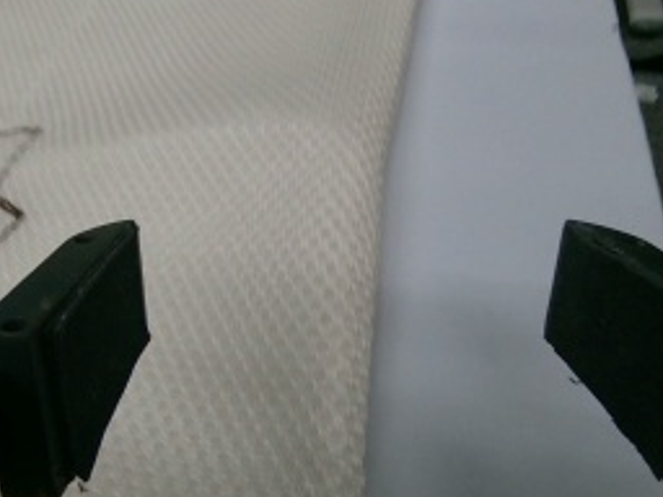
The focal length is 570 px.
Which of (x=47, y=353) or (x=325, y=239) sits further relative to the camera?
(x=325, y=239)

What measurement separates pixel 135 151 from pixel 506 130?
0.425ft

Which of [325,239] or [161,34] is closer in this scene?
[325,239]

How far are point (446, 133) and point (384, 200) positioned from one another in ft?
0.120

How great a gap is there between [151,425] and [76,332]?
77mm

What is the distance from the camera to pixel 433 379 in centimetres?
14.5

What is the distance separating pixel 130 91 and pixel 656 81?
118.1cm

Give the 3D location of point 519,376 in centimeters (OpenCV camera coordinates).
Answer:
(4.6, 3.2, 14.4)

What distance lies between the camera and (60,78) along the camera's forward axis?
23.0cm

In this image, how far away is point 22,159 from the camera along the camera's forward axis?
20.5cm

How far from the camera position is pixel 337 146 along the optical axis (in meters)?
0.187

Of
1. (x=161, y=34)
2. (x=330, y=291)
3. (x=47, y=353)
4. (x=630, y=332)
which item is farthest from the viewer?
(x=161, y=34)

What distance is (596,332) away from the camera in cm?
9.2

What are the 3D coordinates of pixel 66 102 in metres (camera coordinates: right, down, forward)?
(-0.108, -0.060, 0.221)

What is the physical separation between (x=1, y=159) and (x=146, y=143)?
5.9 centimetres

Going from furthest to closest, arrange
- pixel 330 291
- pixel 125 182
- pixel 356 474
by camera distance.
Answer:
pixel 125 182
pixel 330 291
pixel 356 474

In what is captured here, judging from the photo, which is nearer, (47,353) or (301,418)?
(47,353)

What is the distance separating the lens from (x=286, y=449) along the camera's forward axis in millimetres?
132

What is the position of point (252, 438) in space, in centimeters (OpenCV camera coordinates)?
(-1.9, 4.5, 13.5)

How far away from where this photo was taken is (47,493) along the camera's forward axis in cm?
6.6

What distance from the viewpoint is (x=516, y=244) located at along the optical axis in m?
0.165

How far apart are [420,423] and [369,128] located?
0.322 feet

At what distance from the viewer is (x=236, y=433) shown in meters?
0.135
